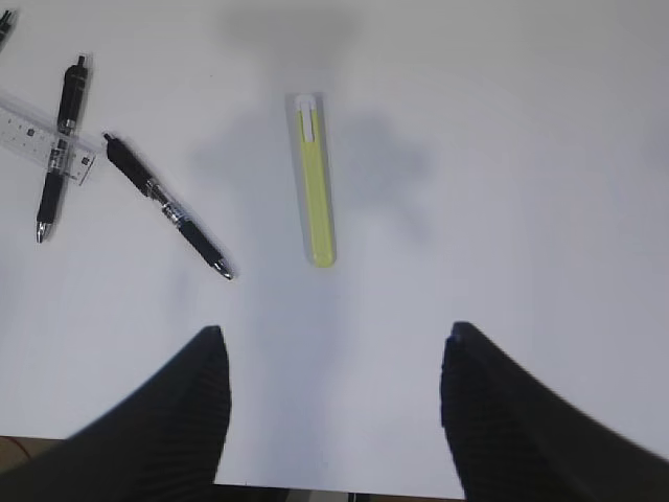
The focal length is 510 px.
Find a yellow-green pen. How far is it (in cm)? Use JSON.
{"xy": [312, 151], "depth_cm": 37.5}
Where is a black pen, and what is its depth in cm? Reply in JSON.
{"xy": [119, 154], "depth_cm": 39.0}
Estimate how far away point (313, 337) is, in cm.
37.7
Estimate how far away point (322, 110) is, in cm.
38.7
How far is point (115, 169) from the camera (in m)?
0.40
